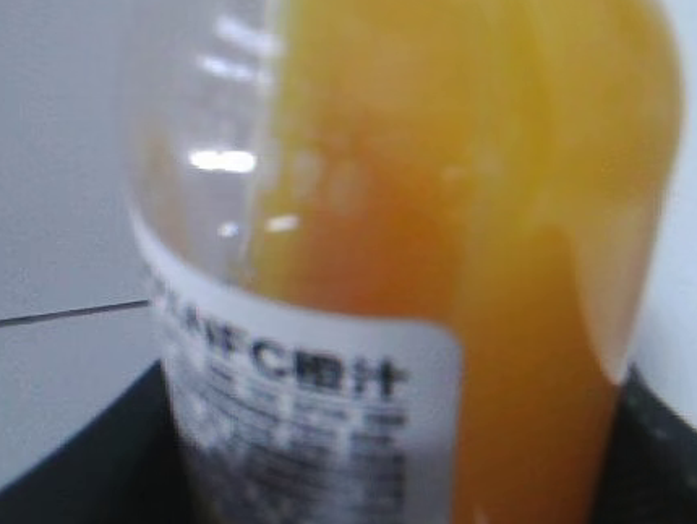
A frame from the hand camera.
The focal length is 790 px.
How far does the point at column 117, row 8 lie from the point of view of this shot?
37.4 centimetres
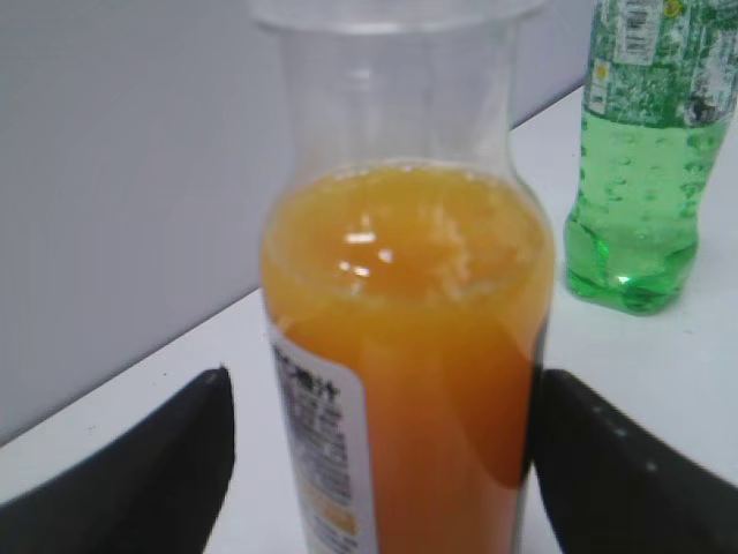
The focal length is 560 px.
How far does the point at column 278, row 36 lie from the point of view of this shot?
28.4 centimetres
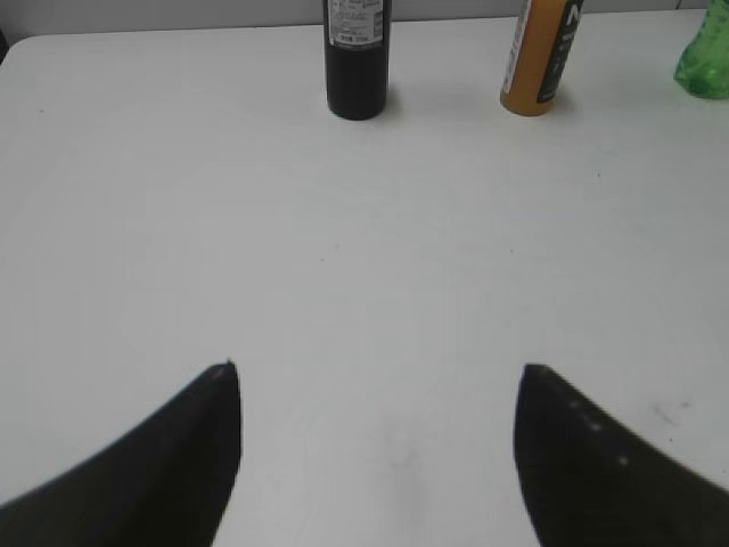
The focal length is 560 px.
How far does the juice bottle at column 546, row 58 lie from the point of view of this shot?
52.5 centimetres
